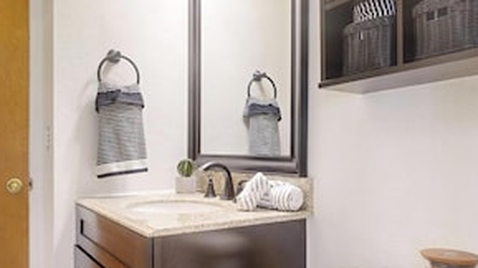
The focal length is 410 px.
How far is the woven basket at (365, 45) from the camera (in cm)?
101.6
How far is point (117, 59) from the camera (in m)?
1.75
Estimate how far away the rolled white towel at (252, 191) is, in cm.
134.3
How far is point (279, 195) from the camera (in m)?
1.31
